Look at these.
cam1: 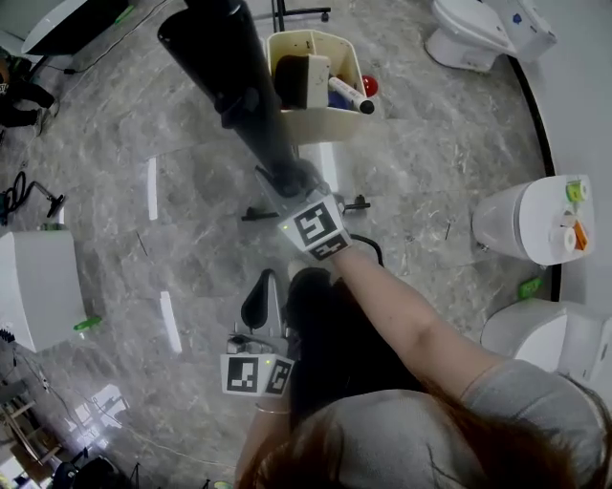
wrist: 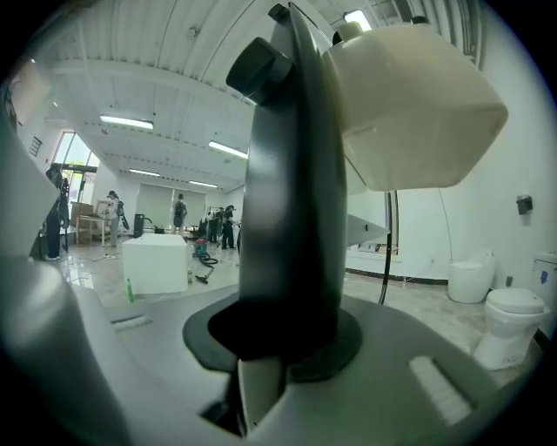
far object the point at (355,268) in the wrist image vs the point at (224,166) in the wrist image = point at (224,166) in the wrist image
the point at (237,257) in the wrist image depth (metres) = 3.19
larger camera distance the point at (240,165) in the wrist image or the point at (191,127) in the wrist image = point at (240,165) in the wrist image
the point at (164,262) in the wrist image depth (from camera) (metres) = 1.12
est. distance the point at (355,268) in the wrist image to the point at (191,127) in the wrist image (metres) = 4.17
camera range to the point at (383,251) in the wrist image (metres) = 1.84
